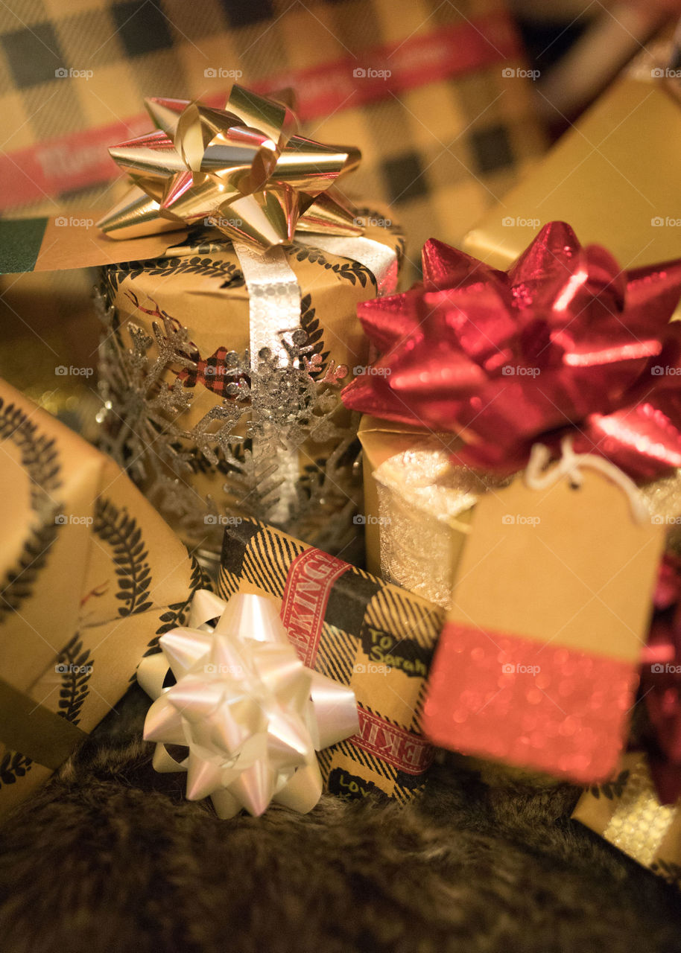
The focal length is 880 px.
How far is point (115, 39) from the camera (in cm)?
34.2
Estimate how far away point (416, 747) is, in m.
0.275
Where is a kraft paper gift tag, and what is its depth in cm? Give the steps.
Pixel: (547, 629)
Edges: (512, 763), (589, 469)
Apparent size = sqrt((589 - 512)^2 + (763 - 469)^2) = 304 px
Physical size ≈ 8.9 cm
Distance = focal length * physical size / apparent size = 880 * 8.9 / 304 = 25.8 cm
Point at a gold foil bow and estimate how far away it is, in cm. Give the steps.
Pixel: (231, 173)
Edges: (120, 167), (355, 167)
Apparent size = 355 - 120 = 235 px
Physical size ≈ 7.9 cm
Distance = focal length * physical size / apparent size = 880 * 7.9 / 235 = 29.6 cm
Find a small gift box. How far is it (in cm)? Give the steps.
Pixel: (241, 322)
Edges: (217, 546), (237, 88)
Apparent size = sqrt((237 - 217)^2 + (546 - 88)^2) = 458 px
Physical size ≈ 15.8 cm
Distance = focal length * physical size / apparent size = 880 * 15.8 / 458 = 30.4 cm
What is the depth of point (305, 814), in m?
0.275
